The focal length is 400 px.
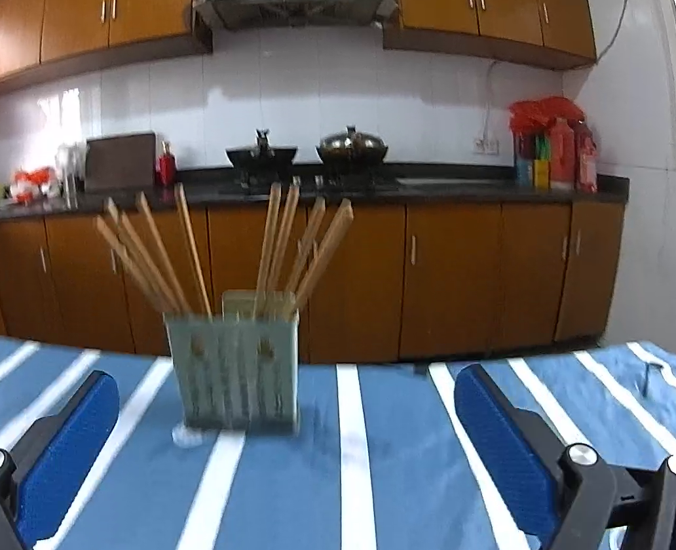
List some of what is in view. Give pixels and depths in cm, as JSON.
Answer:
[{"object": "pale green chopstick holder", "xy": [234, 371], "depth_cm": 38.9}]

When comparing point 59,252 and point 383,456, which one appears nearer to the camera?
point 383,456

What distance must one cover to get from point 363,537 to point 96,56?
206.1cm

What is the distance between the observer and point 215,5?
1.39 meters

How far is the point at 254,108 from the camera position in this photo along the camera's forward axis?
6.145ft

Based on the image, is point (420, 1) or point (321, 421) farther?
point (420, 1)

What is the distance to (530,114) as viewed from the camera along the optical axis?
1836mm

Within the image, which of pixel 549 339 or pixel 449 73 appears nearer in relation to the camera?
pixel 549 339

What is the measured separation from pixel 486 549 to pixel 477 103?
2142mm

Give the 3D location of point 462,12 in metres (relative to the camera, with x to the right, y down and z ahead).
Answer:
(0.600, -1.159, 1.490)

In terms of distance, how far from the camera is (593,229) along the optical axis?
1.61 metres

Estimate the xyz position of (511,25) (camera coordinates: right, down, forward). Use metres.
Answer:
(0.859, -1.146, 1.519)

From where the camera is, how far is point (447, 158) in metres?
2.03

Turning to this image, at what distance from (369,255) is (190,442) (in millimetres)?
1223

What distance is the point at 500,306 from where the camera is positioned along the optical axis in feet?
5.50

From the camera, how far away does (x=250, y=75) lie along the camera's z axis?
71.89 inches

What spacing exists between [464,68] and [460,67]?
27mm

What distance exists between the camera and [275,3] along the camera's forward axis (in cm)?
143.7
